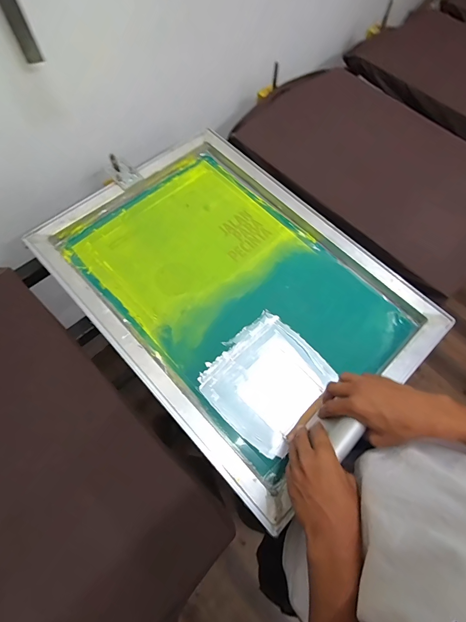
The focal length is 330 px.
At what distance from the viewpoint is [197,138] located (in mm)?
762

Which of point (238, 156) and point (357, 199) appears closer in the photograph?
point (238, 156)

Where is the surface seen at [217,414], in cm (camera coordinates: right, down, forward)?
(-2.4, 16.6, 53.0)

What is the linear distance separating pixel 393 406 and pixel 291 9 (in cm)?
123.5

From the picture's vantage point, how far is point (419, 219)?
32.80 inches

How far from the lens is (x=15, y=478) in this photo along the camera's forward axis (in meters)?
0.49

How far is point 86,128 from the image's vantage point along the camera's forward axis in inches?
33.12

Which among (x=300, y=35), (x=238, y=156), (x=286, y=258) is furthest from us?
(x=300, y=35)

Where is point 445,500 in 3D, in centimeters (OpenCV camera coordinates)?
(17.1, 15.2, 25.8)

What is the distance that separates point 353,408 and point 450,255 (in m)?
0.63

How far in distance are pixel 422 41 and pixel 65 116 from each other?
1187 mm

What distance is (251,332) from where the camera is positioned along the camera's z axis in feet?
1.95

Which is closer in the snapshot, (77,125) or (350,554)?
(350,554)

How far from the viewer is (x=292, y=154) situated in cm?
92.9

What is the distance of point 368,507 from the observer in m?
0.33

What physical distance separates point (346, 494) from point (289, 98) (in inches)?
36.16

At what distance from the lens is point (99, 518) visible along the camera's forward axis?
508 millimetres

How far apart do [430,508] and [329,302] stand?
40.3cm

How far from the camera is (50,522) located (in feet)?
1.55

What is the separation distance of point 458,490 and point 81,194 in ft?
3.14

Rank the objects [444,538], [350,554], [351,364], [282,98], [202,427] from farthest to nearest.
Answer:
1. [282,98]
2. [351,364]
3. [202,427]
4. [350,554]
5. [444,538]

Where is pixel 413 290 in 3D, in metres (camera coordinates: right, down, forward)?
(0.339, -0.037, 0.613)

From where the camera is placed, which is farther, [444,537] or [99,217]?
[99,217]
